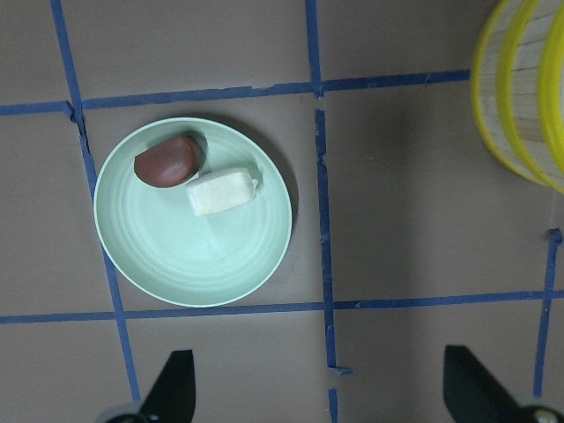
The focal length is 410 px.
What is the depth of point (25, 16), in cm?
38.8
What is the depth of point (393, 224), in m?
0.432
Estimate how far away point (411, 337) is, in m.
0.469
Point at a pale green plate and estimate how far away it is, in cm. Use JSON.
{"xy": [190, 260], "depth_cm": 44.5}
